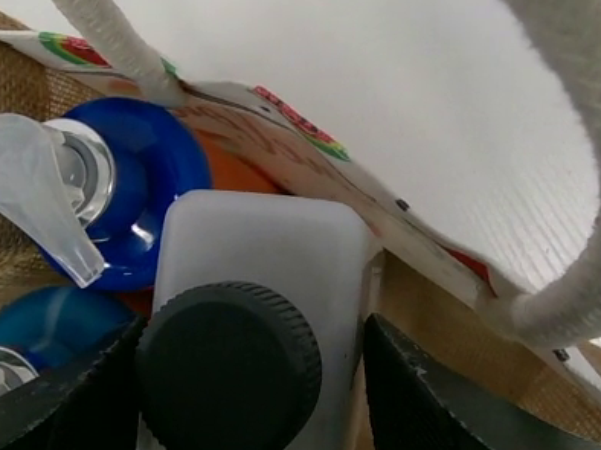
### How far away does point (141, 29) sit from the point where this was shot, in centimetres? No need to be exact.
I'd estimate 32 centimetres.

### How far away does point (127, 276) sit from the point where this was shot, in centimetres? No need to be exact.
I'd estimate 16 centimetres.

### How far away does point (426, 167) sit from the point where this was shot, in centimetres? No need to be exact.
I'd estimate 28 centimetres.

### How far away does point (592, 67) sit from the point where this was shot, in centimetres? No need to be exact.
I'd estimate 5 centimetres.

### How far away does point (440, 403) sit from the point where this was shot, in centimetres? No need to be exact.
I'd estimate 9 centimetres.

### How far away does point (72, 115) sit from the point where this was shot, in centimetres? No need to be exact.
I'd estimate 16 centimetres.

